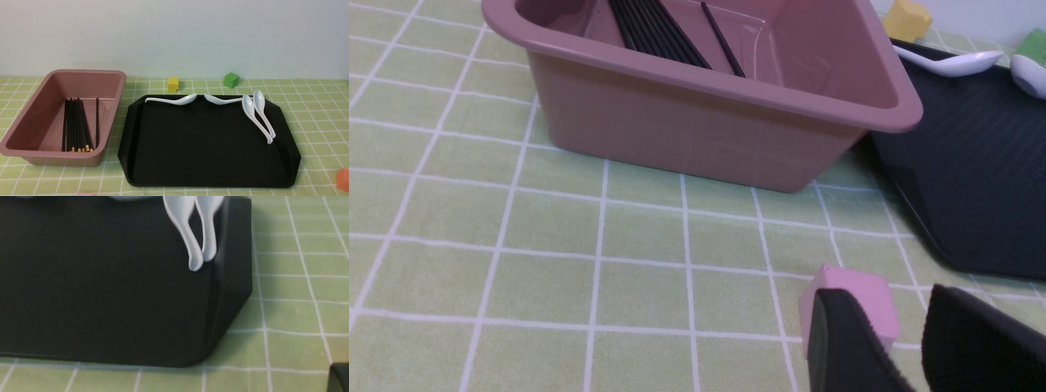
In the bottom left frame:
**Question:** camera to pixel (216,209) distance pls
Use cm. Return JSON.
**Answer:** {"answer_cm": 42.3}

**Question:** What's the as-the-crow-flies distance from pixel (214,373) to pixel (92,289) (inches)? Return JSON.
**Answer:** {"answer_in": 5.7}

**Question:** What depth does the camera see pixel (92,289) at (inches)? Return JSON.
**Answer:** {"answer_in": 14.1}

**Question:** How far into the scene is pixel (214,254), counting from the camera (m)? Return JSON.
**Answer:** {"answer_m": 0.376}

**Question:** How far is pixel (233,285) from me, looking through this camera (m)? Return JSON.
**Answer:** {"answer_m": 0.313}

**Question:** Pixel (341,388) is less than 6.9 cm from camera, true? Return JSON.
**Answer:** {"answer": false}

